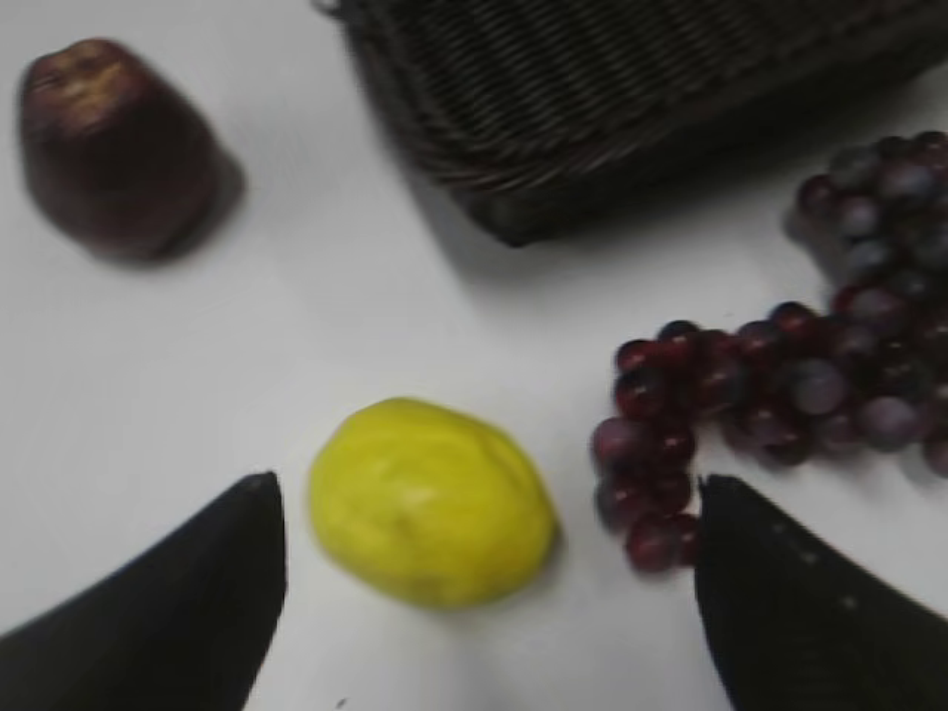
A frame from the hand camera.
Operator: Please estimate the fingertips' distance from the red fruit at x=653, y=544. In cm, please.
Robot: 13.5 centimeters.
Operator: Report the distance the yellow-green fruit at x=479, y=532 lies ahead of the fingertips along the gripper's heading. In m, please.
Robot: 0.074 meters.
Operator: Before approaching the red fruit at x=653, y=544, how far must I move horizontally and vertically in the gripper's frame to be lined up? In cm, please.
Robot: 5.6 centimeters to the right, 7.7 centimeters down.
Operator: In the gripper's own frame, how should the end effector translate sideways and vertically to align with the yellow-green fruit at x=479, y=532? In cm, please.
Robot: 0.1 centimeters to the left, 5.6 centimeters down.
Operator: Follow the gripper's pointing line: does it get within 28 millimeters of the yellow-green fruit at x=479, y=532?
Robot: No.
